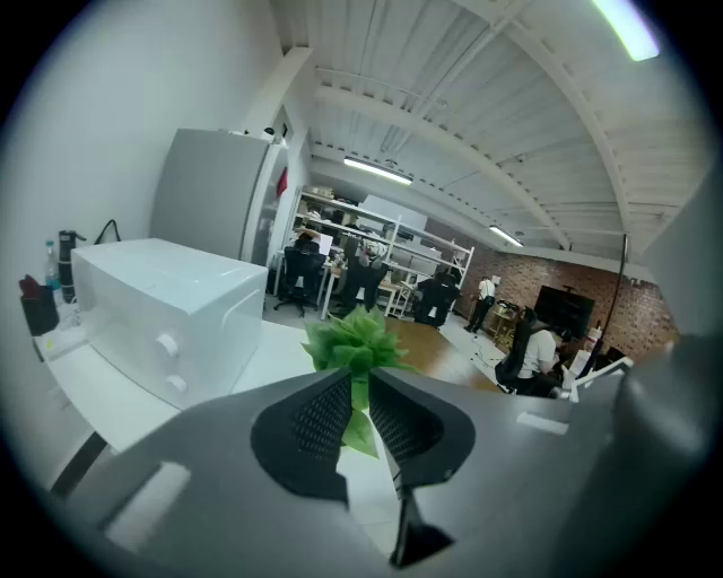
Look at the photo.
The camera sees the surface at (501, 288) at a depth of 407.0cm.
The camera is separated from the surface at (246, 163) by 51.5cm.
The camera depth at the surface at (269, 334) is 54.7cm.
Looking through the camera, the surface at (450, 233) is about 464.0cm away.
Of the surface at (224, 329) and the surface at (411, 361), the one nearer the lens is the surface at (224, 329).
